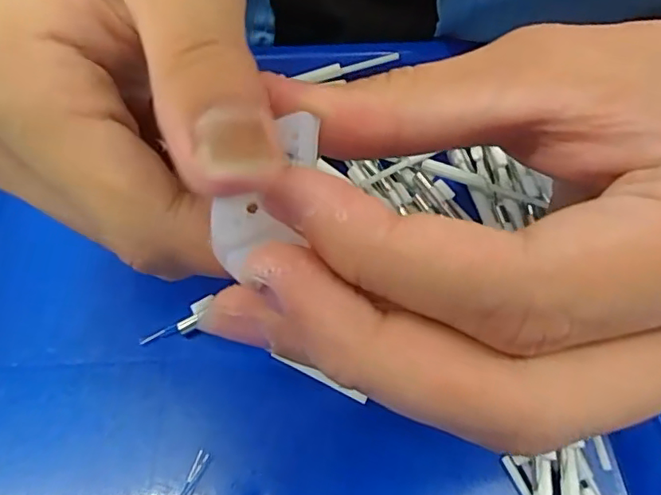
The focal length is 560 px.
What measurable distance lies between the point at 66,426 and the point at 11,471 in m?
0.019

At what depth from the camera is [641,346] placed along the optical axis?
0.094 metres

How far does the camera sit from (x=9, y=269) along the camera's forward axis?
0.630 ft

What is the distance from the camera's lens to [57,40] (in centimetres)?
10.9

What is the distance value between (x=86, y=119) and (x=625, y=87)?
0.352ft

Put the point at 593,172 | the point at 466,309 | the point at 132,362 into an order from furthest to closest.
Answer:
1. the point at 132,362
2. the point at 593,172
3. the point at 466,309

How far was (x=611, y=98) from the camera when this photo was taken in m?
0.111

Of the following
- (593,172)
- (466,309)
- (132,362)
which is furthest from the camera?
(132,362)

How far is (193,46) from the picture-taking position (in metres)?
0.098

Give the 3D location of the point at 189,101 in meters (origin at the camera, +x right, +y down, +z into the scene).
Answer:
(-0.024, -0.026, 0.095)

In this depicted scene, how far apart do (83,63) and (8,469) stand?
126 millimetres

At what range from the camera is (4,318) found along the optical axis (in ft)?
0.616

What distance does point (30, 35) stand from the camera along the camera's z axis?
107mm

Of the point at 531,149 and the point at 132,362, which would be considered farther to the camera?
the point at 132,362

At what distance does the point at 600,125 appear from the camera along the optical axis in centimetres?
10.9

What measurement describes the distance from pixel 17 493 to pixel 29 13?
13.4cm

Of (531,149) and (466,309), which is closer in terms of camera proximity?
(466,309)

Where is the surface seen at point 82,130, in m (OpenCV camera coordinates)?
(-0.049, -0.023, 0.107)

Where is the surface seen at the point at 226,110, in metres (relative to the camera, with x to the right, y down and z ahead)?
(-0.018, -0.024, 0.095)

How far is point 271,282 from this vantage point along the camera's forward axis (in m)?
0.095

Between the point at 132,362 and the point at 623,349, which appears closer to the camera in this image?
the point at 623,349

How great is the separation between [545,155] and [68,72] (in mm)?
100

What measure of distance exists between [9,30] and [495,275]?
0.103m
